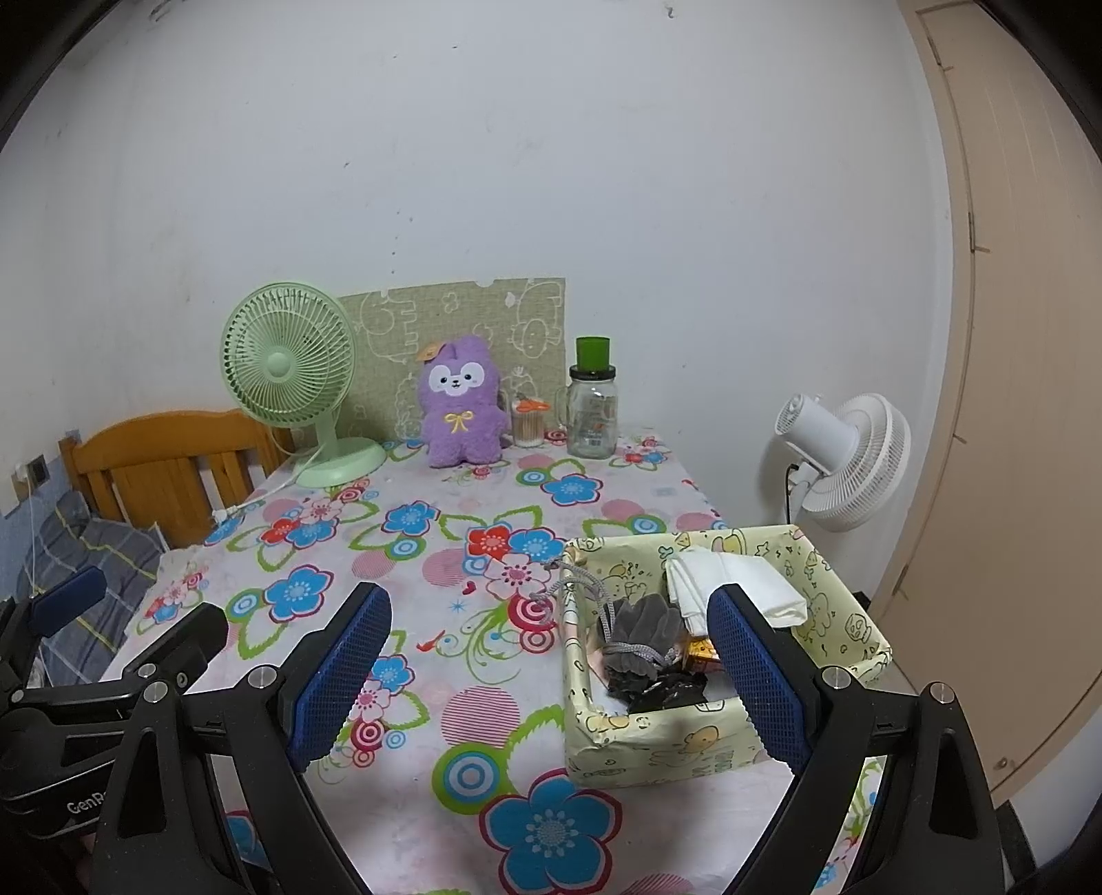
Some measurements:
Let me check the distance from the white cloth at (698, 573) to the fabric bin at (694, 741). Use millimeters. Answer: roughly 114 millimeters
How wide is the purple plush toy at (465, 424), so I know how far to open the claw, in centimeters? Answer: roughly 12.3 centimeters
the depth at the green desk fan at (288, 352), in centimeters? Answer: roughly 47.9 centimeters
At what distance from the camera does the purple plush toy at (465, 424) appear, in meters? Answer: roughly 0.641 meters
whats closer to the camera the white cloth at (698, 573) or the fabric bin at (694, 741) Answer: the fabric bin
